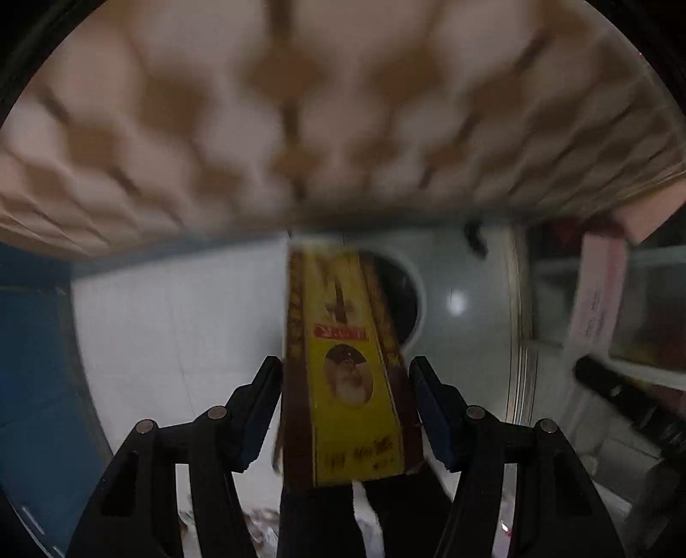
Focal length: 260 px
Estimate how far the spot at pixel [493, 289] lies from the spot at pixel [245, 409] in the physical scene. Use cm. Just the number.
97.6
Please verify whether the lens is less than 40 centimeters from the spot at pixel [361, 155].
Yes
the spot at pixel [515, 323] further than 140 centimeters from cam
No
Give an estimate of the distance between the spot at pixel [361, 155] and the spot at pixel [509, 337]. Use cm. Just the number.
97.6
